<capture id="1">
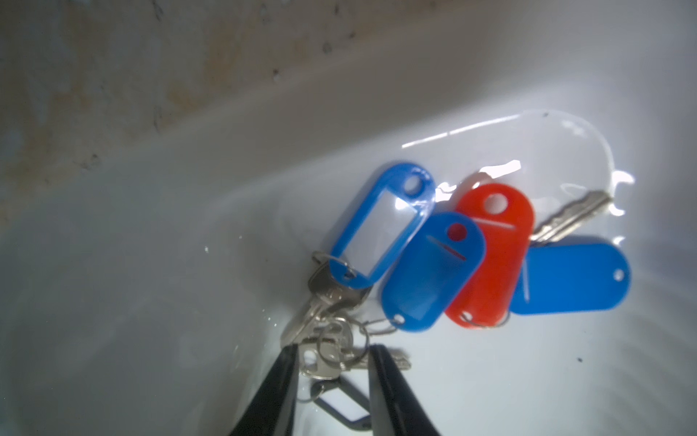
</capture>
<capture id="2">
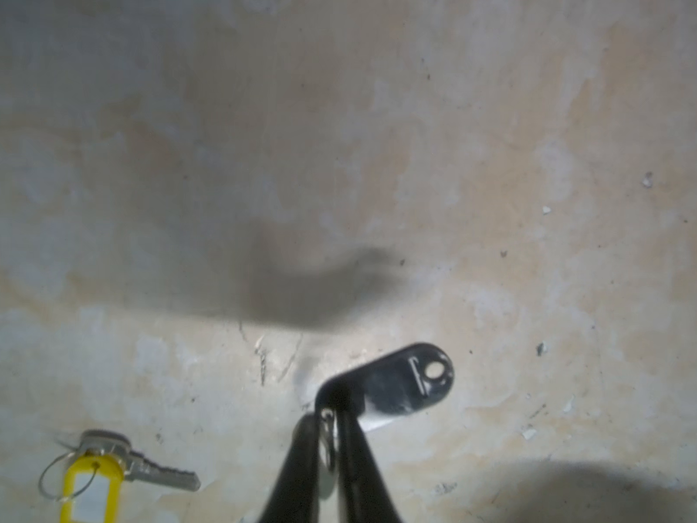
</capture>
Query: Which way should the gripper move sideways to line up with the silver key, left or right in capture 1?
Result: right
